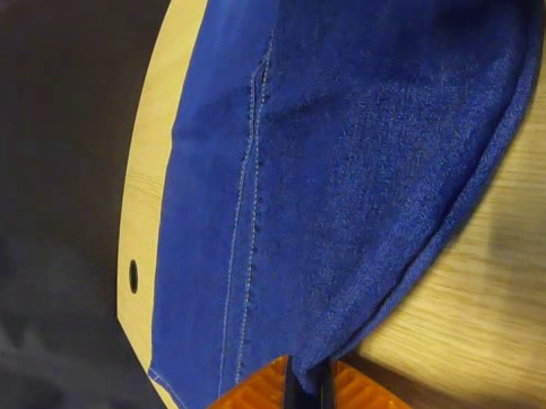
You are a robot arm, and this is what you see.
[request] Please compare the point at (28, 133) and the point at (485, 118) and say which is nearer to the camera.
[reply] the point at (485, 118)
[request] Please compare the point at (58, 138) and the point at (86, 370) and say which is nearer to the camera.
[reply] the point at (58, 138)
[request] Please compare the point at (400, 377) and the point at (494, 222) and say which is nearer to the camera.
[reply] the point at (494, 222)
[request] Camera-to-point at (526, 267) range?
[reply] about 0.089 metres
